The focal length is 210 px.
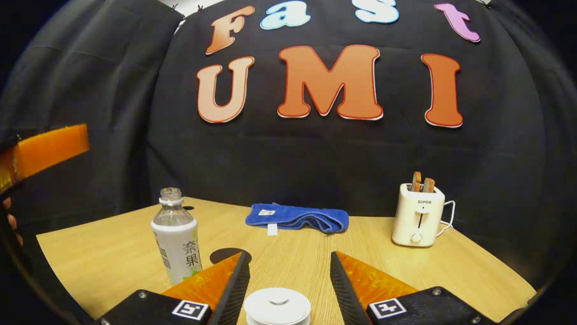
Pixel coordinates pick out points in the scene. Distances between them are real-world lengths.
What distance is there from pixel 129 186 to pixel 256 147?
2.347 feet

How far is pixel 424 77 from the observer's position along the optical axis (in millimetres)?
516

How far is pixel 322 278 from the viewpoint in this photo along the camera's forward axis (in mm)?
321

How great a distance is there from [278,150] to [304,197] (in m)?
0.22

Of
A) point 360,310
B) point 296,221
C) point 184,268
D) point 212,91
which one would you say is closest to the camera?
point 360,310

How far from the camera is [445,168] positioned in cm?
52.8

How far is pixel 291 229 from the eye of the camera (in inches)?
23.03

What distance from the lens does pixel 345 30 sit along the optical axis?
2.017ft

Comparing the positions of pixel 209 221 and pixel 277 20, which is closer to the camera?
pixel 209 221

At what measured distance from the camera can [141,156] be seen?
0.89 meters

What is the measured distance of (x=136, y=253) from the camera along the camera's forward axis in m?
0.33

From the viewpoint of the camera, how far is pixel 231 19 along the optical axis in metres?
0.81

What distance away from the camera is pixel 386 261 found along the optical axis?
0.36 m

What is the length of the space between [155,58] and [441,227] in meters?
1.72

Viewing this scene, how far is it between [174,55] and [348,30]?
100.9cm

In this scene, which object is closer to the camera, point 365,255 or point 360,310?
point 360,310

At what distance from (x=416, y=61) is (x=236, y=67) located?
71.8cm

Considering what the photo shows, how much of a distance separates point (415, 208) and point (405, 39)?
679 millimetres

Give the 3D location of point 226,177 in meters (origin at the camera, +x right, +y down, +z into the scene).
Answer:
(-0.254, 0.071, 0.803)

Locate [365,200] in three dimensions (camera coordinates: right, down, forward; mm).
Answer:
(268, 149, 657)

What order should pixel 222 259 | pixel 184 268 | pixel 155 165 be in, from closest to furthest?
pixel 184 268, pixel 222 259, pixel 155 165

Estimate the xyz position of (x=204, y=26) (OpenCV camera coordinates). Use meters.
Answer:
(-0.507, -0.940, 0.873)

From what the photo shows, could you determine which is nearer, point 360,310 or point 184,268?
point 360,310
